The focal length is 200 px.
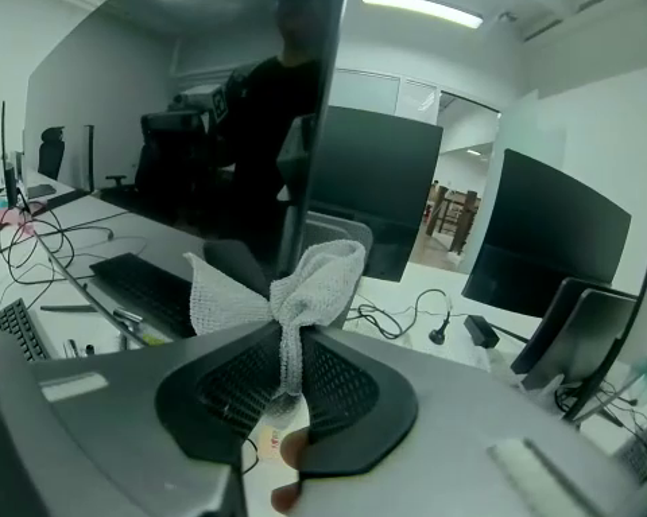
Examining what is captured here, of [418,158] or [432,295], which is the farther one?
[432,295]

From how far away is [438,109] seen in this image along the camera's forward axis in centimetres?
194.6

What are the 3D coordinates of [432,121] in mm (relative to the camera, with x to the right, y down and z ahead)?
(1373, -1577, 2013)

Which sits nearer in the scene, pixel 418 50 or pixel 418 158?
pixel 418 158

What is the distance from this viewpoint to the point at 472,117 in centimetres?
195.2

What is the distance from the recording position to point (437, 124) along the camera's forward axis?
2.056 meters

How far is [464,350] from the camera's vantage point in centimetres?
42.5

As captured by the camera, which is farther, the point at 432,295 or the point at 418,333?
the point at 432,295

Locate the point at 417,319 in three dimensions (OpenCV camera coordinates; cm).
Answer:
(24.5, 16.3, 52.2)

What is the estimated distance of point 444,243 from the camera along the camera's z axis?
392.2 centimetres

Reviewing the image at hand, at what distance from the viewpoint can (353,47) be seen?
1713mm

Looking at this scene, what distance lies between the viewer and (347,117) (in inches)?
14.78

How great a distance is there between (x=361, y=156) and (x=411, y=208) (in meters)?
0.155

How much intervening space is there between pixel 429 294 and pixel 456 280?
24.0cm

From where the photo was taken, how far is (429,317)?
538mm

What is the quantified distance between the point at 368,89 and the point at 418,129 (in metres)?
2.377

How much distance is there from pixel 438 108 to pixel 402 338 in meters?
2.758
